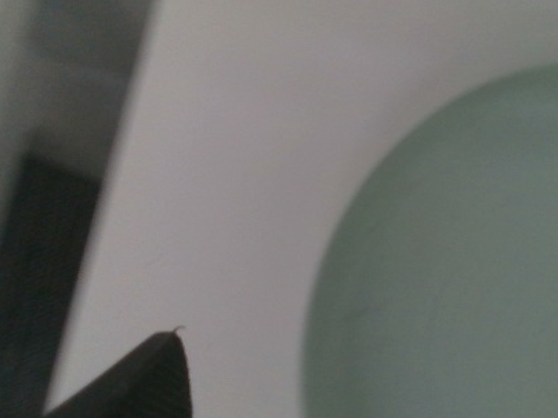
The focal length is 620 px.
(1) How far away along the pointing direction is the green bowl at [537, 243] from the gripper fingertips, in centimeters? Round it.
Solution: Close to 10 cm.
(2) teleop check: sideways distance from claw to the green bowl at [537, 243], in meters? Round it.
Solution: 0.06 m right, more or less.
